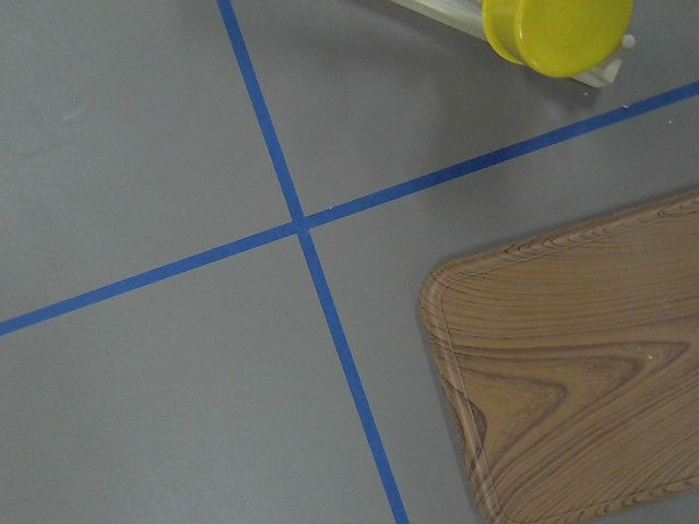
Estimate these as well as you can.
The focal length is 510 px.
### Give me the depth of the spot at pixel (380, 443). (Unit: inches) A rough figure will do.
Looks like 16 in.

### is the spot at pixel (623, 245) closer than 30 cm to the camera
No.

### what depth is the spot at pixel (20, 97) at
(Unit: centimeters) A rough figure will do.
Looks like 41 cm.

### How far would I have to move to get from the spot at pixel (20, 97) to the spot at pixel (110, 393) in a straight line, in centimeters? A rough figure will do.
Roughly 25 cm.

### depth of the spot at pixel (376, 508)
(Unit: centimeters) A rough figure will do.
40 cm from the camera.

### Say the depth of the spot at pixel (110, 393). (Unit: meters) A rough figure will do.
Roughly 0.41 m from the viewpoint.

